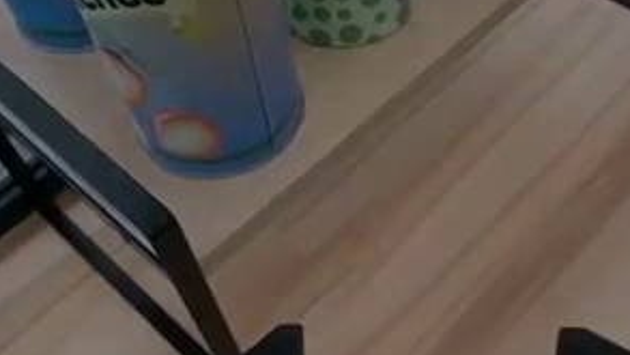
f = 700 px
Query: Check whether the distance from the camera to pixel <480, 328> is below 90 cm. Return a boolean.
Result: true
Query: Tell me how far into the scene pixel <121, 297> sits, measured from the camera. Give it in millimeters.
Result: approximately 414 mm
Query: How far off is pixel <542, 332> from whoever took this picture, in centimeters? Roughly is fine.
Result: approximately 37 cm
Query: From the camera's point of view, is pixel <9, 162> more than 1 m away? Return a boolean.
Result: false
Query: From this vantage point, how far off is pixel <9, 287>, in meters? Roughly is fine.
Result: approximately 0.43 m
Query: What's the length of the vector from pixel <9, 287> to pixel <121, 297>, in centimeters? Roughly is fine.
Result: approximately 7 cm
